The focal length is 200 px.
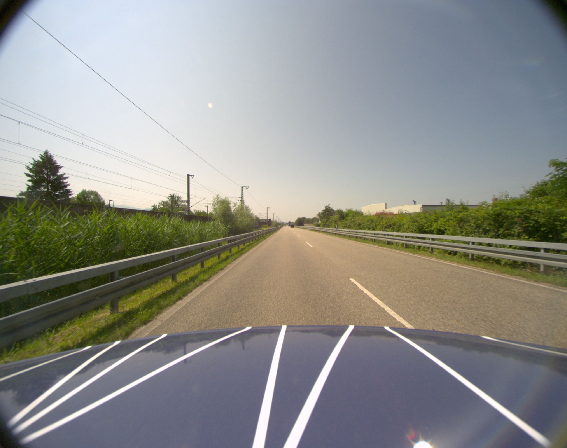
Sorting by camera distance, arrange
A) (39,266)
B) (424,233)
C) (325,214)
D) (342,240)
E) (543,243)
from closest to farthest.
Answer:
(39,266) → (543,243) → (424,233) → (342,240) → (325,214)

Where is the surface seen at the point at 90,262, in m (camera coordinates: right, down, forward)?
(-4.63, 0.87, 4.75)

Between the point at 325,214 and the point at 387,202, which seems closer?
the point at 325,214

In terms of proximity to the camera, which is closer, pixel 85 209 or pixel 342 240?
pixel 85 209

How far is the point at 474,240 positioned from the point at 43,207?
18.1 metres

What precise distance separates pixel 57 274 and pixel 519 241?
43.7 feet

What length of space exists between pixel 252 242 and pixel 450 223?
15268 millimetres

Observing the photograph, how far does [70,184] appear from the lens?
55.1 m

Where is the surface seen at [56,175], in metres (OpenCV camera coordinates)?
(-61.11, -13.59, 53.23)

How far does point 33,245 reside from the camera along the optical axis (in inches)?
167

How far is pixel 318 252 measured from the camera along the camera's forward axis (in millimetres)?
11428

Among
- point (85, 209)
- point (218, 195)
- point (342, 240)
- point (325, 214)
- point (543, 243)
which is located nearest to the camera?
point (543, 243)

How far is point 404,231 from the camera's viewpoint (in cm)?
1366

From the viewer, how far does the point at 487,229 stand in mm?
8108

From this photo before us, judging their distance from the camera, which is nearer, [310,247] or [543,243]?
[543,243]

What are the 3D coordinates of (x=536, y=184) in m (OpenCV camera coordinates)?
(11.90, -1.98, 9.42)

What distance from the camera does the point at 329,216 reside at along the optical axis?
115 ft

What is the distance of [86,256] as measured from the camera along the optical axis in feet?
15.7

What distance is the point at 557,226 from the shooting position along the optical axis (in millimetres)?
6160

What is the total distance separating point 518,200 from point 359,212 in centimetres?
1976

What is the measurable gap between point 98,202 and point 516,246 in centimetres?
5778

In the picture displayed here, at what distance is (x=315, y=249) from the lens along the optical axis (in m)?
12.9

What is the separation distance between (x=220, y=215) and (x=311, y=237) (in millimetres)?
10721
